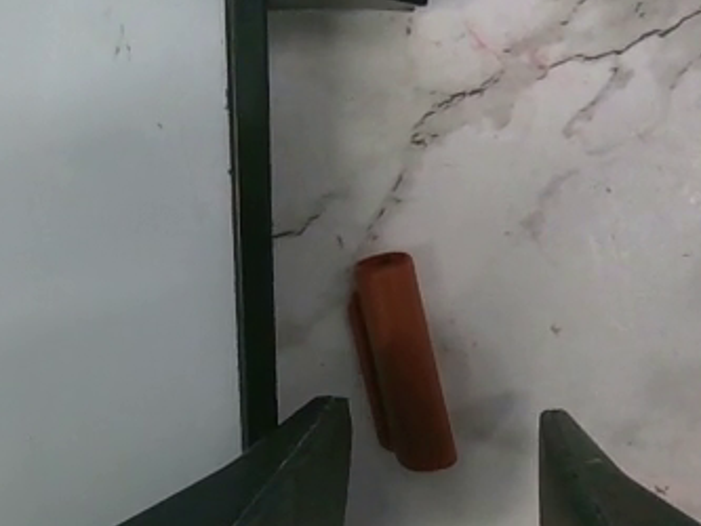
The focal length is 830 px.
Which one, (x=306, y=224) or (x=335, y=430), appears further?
(x=306, y=224)

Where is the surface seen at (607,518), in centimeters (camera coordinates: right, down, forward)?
(2.9, 2.9, 9.0)

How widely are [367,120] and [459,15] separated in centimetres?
2.4

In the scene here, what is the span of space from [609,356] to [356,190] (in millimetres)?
59

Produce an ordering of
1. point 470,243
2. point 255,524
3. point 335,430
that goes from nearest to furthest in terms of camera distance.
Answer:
point 255,524, point 335,430, point 470,243

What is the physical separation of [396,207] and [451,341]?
2.8cm

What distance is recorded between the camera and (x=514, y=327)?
0.16 metres

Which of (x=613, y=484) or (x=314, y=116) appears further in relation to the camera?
(x=314, y=116)

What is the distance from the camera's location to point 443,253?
0.507 ft

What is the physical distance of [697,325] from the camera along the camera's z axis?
0.15 metres

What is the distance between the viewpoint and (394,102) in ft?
0.49

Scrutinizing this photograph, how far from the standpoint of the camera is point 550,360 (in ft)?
0.52

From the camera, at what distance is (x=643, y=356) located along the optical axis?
0.16m

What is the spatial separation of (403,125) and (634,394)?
0.230 feet

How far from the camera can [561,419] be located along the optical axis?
134 mm

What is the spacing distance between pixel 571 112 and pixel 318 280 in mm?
56

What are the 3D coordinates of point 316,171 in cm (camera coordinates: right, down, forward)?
(-0.6, -1.6, 15.3)

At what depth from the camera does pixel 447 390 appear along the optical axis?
16.2cm

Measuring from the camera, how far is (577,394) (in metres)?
0.16

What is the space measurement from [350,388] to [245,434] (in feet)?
0.10

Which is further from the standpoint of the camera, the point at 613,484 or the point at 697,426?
the point at 697,426

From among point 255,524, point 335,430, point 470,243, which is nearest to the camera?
point 255,524

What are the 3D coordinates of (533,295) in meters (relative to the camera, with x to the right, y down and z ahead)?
(0.035, 0.006, 0.155)
